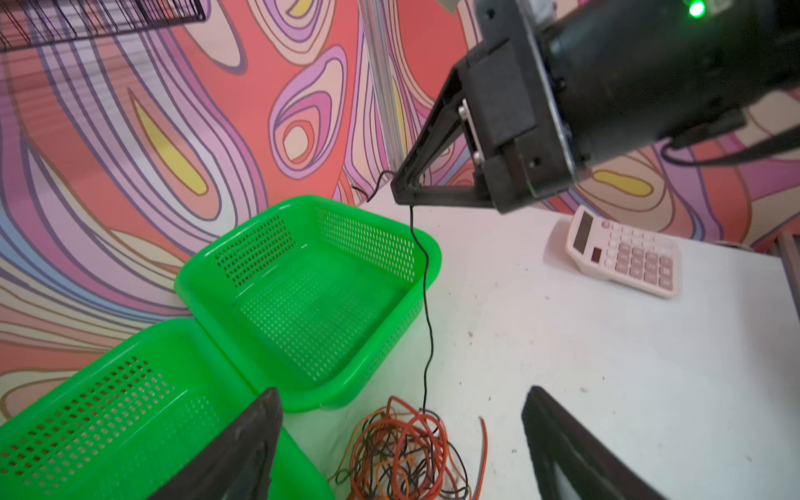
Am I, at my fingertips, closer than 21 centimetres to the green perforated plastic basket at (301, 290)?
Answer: no
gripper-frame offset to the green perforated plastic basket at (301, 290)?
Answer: left 17.3 centimetres, down 20.1 centimetres and forward 35.0 centimetres
